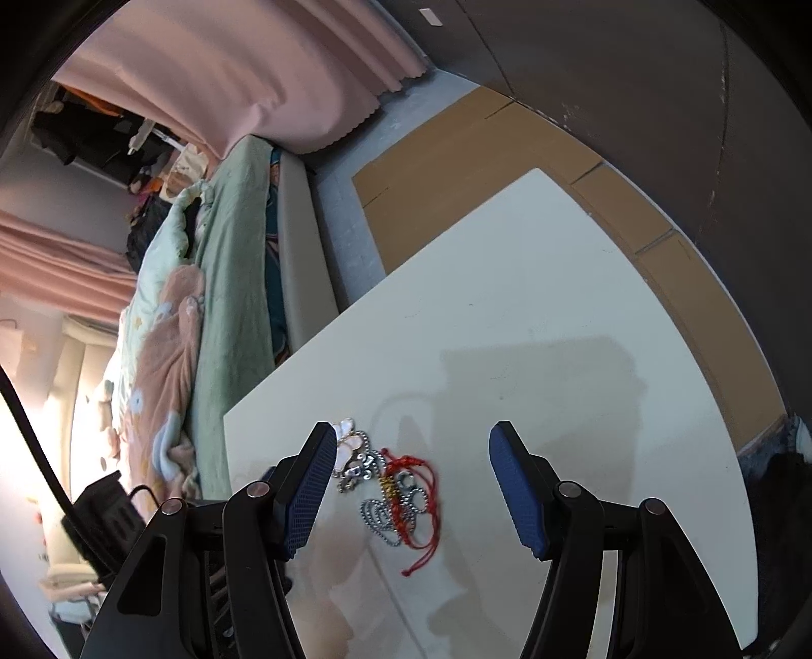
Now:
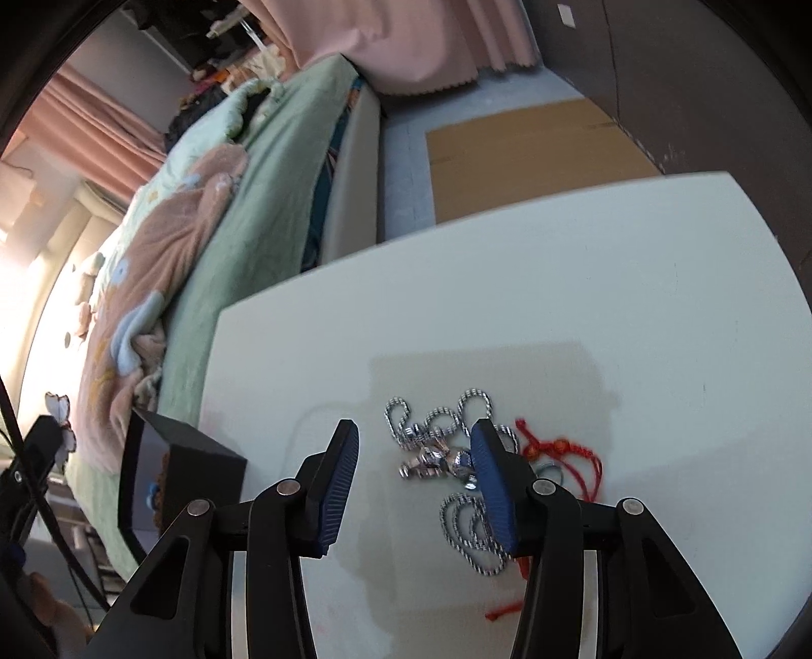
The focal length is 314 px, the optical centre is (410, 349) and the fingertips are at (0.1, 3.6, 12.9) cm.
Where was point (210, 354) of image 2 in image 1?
[226, 447]
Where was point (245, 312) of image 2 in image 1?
[242, 409]
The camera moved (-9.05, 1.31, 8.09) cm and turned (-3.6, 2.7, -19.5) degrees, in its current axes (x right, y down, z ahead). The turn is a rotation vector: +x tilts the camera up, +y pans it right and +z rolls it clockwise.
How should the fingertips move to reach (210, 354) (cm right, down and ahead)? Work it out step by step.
In image 1: (226, 447)
Lens distortion: too large to triangulate
Estimated depth ≈ 24.2 cm
Right of the camera ≈ -18.1 cm
Down from the camera ≈ 0.4 cm
Offset = (right, down, depth) - fingertips = (-18.1, 0.4, 24.2) - (0.1, 3.6, 12.9) = (-18.2, -3.2, 11.3) cm
Between the fingers? no
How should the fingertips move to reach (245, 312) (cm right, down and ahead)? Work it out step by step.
In image 1: (242, 409)
Lens distortion: too large to triangulate
Estimated depth ≈ 23.7 cm
Right of the camera ≈ -13.9 cm
Down from the camera ≈ -3.1 cm
Offset = (right, down, depth) - fingertips = (-13.9, -3.1, 23.7) - (0.1, 3.6, 12.9) = (-14.0, -6.7, 10.8) cm
Between the fingers? no
